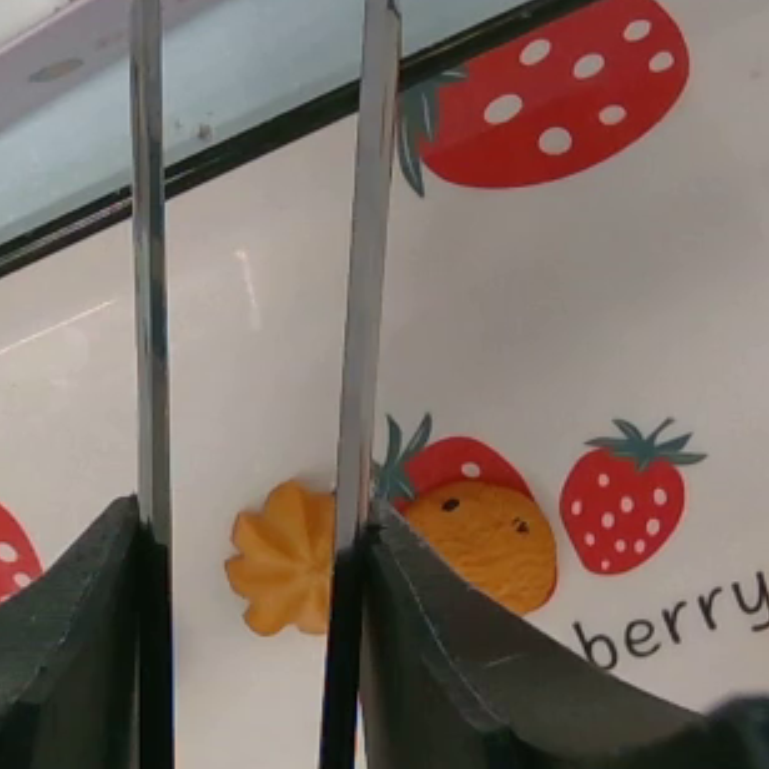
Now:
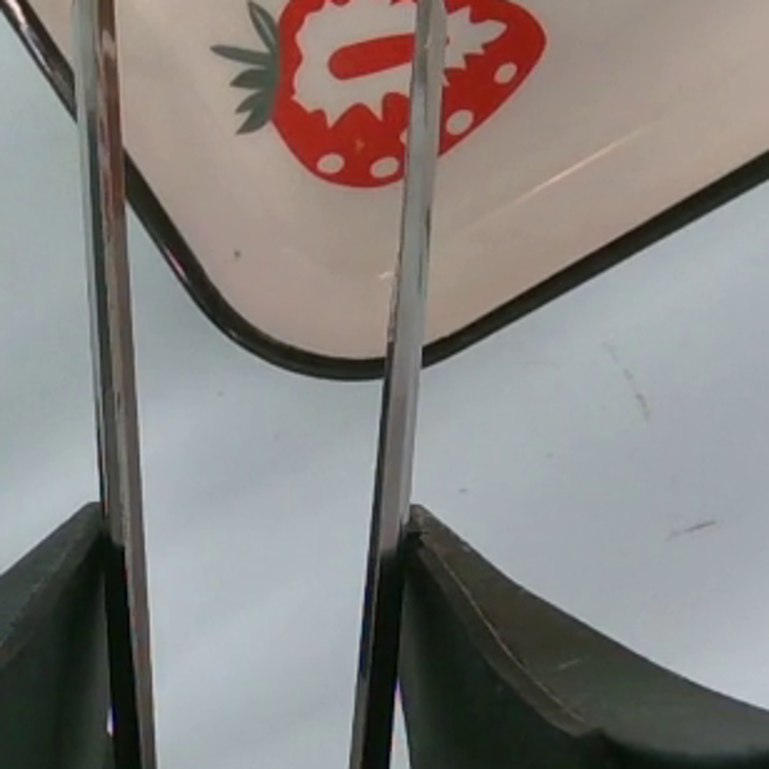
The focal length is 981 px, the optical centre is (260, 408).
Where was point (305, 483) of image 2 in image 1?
out of view
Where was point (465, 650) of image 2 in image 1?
on the gripper
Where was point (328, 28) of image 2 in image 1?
out of view
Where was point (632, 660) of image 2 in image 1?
on the gripper
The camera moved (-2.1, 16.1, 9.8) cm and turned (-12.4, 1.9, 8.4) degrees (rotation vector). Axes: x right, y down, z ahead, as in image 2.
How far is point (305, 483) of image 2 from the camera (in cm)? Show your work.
Match in image 1: out of view, so can't triangulate
Estimated depth ≈ 25.5 cm
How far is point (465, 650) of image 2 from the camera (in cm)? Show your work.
Match in image 1: it moves with the camera, so can't triangulate
Estimated depth ≈ 9.2 cm
